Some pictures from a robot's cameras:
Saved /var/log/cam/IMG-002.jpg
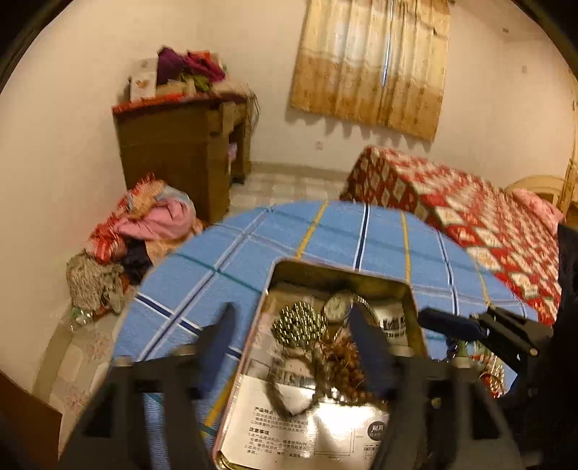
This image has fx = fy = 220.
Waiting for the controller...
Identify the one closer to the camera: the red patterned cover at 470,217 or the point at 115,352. the point at 115,352
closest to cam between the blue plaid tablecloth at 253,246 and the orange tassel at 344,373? the orange tassel
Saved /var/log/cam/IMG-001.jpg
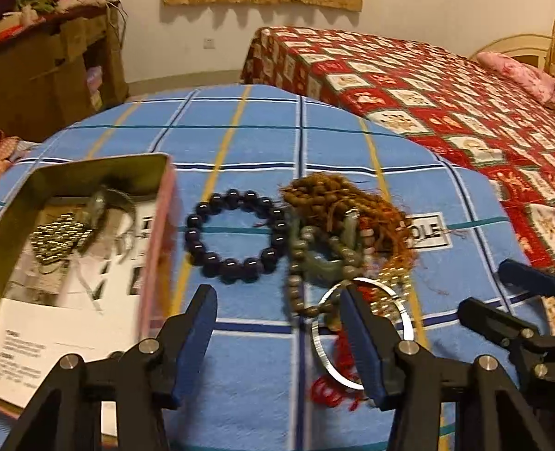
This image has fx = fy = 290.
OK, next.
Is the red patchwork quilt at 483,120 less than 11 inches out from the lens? nope
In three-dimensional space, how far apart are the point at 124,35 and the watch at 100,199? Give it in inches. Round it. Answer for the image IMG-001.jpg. 83 inches
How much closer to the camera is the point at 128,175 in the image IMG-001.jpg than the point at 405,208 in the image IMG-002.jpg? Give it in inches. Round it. 21 inches
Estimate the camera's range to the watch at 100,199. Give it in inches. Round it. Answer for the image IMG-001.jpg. 8 inches
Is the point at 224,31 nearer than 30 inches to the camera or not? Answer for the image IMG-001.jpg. nope
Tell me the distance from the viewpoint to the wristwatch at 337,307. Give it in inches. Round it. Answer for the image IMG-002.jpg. 9 inches
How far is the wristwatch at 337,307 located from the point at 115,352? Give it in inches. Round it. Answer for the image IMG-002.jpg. 9 inches
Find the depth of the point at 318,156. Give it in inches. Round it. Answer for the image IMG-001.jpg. 11 inches
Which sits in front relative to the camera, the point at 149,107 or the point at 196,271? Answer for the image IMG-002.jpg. the point at 196,271
